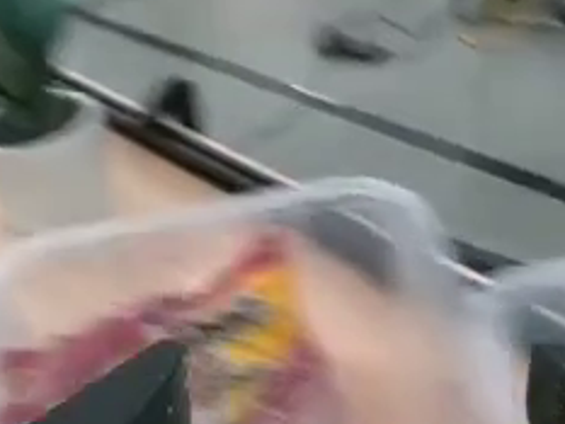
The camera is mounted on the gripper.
What's the z-distance of the spot at pixel column 13, row 270 from the camera? Approx. 33.4 cm
the camera and the spot at pixel column 112, row 44 more than 170 cm apart? Yes
What's the camera depth reading for the spot at pixel column 425, row 243? Approx. 30.8 cm
